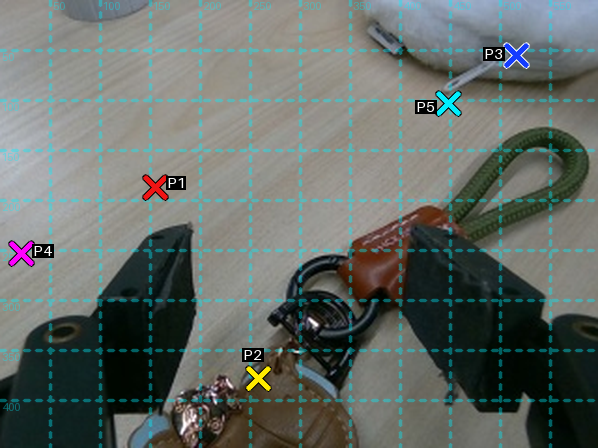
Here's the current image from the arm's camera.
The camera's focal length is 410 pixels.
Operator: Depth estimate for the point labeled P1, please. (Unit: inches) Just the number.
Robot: 6
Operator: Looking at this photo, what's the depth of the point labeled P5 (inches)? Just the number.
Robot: 7
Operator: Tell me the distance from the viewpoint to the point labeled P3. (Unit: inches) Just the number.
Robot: 7
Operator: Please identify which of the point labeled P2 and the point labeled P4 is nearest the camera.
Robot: point labeled P2
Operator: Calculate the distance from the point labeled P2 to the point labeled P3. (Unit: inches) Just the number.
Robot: 6
